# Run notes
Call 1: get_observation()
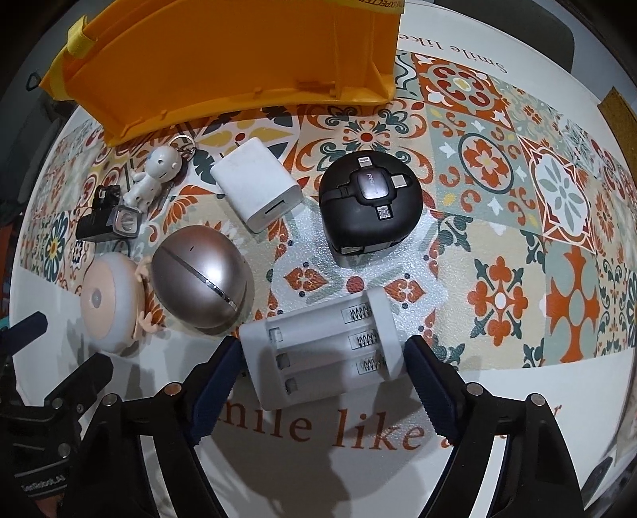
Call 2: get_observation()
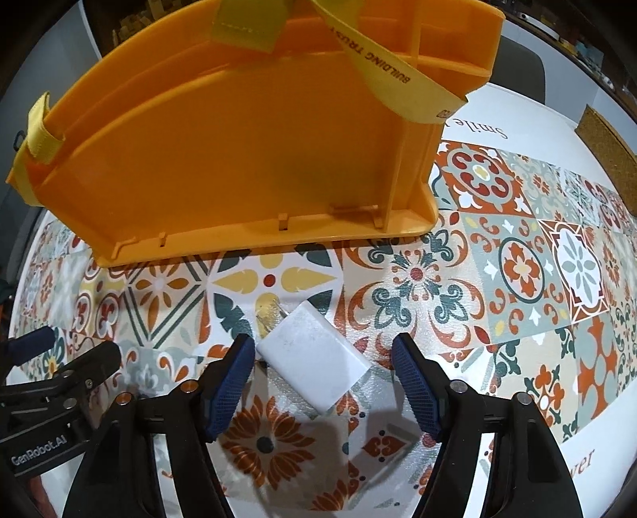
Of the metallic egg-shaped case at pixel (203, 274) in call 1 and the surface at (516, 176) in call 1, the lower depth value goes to the metallic egg-shaped case at pixel (203, 274) in call 1.
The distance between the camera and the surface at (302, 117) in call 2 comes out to eight centimetres.
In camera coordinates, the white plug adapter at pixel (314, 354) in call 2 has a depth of eleven centimetres.
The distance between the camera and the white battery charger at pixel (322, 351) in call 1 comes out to eleven centimetres.
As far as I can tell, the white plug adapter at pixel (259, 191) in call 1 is twelve centimetres from the camera.
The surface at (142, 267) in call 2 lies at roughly seventeen centimetres from the camera.
